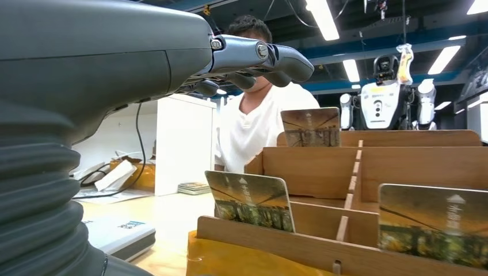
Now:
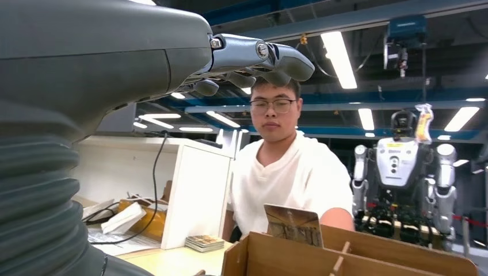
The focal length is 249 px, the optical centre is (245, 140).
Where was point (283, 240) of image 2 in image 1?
moved
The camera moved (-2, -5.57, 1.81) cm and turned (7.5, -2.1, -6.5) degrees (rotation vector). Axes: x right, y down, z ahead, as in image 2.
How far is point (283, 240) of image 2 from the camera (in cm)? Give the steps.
In image 1: it moved, so can't triangulate
Depth ≈ 24.4 cm
